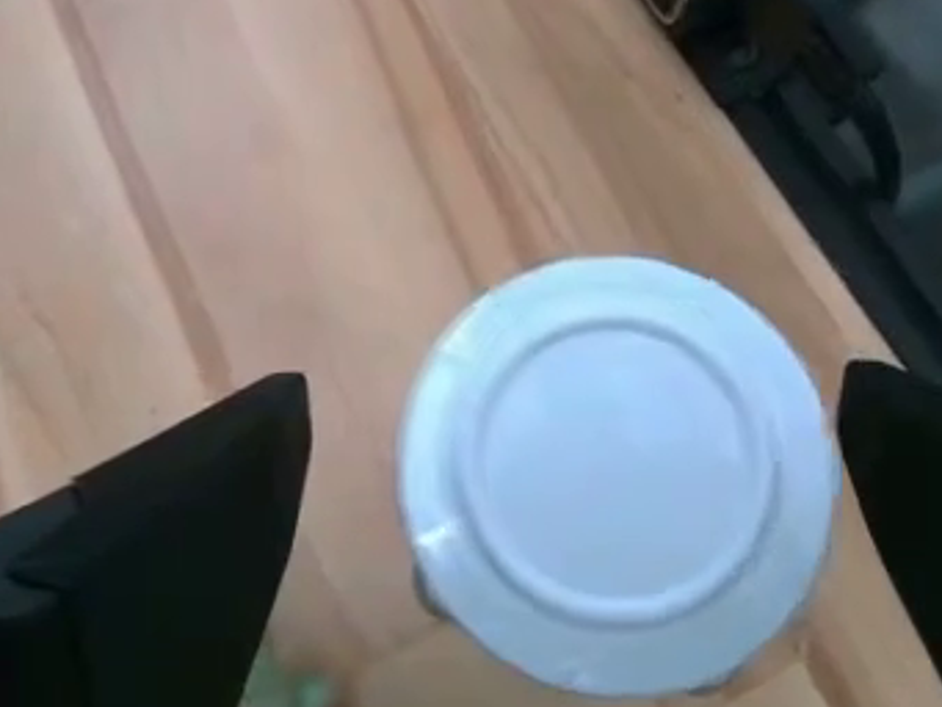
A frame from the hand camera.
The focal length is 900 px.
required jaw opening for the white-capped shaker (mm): 44
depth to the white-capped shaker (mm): 90
